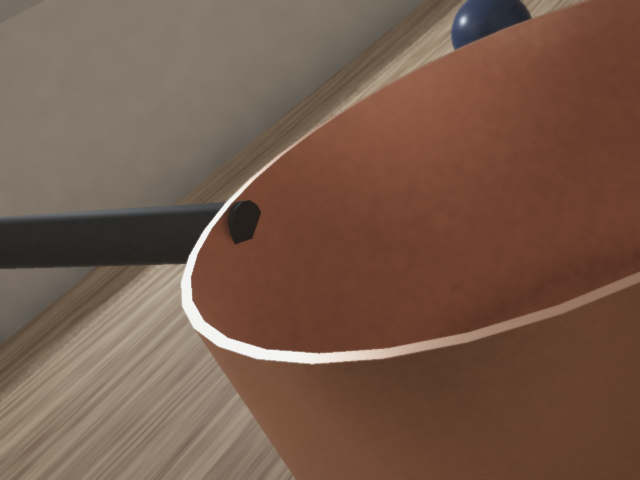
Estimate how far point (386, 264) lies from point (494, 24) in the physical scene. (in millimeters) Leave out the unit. 337
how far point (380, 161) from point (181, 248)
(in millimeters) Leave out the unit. 89
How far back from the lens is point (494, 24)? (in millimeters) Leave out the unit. 612
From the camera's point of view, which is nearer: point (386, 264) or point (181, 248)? point (181, 248)
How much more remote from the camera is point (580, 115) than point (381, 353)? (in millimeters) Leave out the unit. 163
